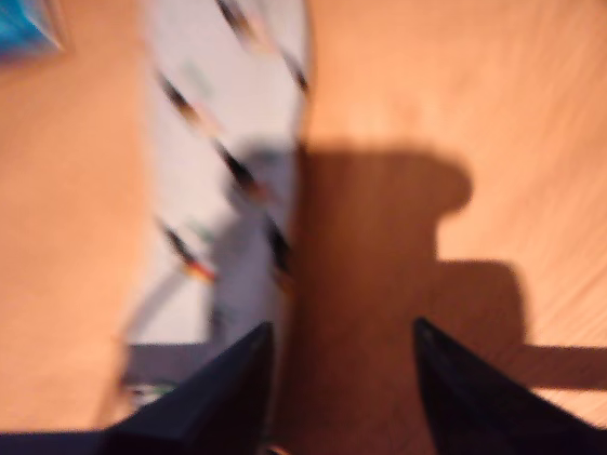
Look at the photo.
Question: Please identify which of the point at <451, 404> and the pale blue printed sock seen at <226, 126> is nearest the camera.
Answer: point at <451, 404>

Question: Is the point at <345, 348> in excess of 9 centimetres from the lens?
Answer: Yes.

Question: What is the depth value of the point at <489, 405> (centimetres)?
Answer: 8.4

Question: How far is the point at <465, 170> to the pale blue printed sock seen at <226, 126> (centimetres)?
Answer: 9.7

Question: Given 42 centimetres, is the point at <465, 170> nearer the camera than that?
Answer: Yes.

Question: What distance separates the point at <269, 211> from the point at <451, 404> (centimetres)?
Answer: 10.3

